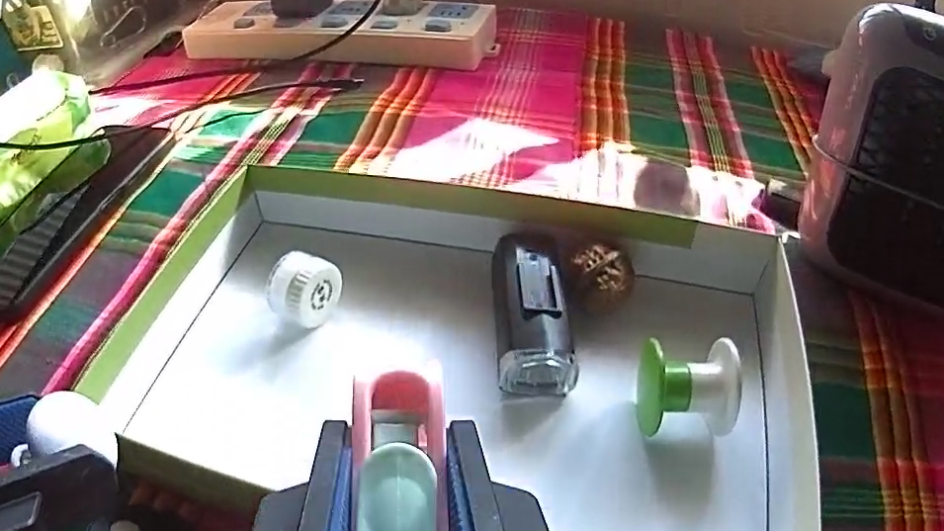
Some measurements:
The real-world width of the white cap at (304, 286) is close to 2.9 cm.
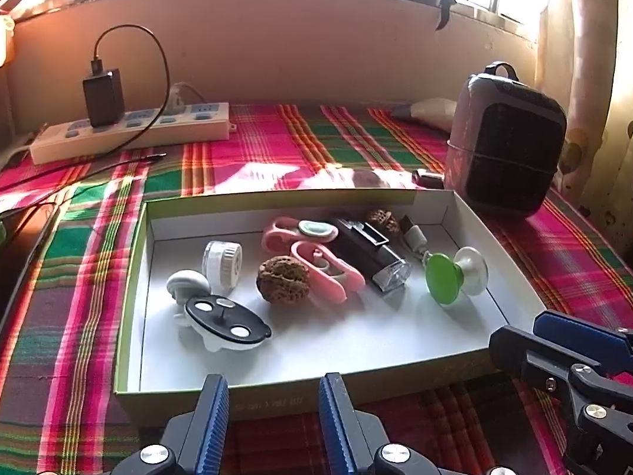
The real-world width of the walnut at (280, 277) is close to 3.0 cm.
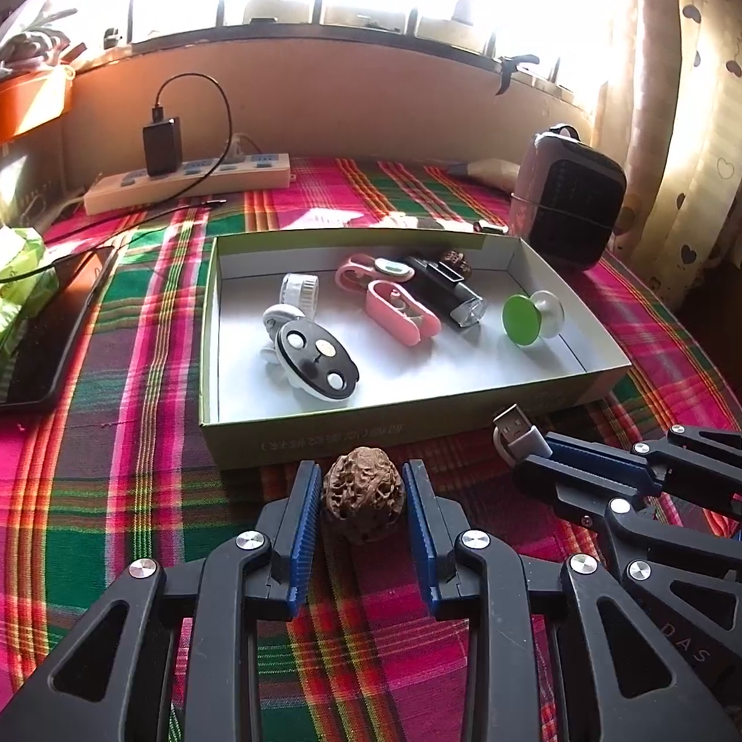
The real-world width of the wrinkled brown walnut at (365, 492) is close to 2.6 cm.
